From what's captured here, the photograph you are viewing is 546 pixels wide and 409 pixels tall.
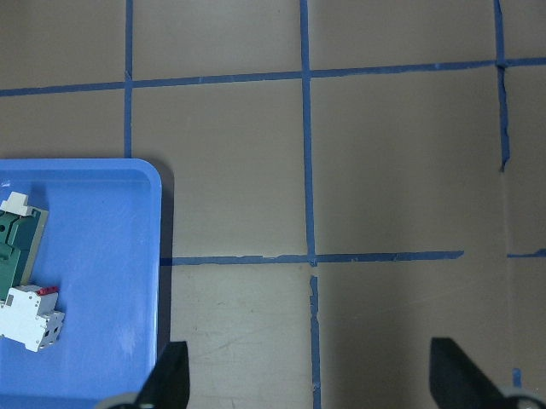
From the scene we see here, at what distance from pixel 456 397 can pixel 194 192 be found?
0.432m

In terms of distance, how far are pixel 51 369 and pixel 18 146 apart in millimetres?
303

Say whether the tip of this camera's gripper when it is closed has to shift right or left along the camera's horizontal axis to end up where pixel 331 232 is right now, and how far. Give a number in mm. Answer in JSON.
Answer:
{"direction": "right", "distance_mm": 57}

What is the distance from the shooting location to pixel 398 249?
0.491 m

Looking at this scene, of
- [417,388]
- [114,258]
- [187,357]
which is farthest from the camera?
[114,258]

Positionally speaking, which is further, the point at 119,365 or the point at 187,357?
the point at 119,365

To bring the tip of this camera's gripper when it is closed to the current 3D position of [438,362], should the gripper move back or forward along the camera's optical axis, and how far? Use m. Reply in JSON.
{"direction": "back", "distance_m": 0.023}

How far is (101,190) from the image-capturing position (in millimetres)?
524

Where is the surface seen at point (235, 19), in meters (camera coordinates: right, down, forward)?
(-0.056, -0.246, 0.525)

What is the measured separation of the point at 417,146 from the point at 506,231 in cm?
15.0

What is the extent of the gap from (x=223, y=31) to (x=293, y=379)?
461mm

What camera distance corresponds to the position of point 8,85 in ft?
1.792

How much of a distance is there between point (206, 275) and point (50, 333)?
0.210 metres

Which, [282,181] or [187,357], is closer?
[187,357]

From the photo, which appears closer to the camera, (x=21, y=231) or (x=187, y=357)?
(x=187, y=357)

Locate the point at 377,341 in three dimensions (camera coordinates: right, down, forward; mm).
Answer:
(124, 170, 487)

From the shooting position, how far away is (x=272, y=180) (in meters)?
0.509

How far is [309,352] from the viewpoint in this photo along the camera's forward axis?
19.41 inches

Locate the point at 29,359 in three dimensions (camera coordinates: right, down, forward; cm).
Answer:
(-32.6, 20.5, 51.8)

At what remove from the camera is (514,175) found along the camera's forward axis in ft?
1.594

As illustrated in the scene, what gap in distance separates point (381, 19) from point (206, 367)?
1.643 ft

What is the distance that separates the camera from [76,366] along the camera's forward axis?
51.2 cm

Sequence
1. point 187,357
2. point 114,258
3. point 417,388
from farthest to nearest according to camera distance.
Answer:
1. point 114,258
2. point 417,388
3. point 187,357

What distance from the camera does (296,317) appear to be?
1.629ft

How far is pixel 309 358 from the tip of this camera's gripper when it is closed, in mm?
360

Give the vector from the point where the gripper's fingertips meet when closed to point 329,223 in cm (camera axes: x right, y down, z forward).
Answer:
(5.5, -3.3, 33.9)

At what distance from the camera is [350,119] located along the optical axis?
1.657 feet
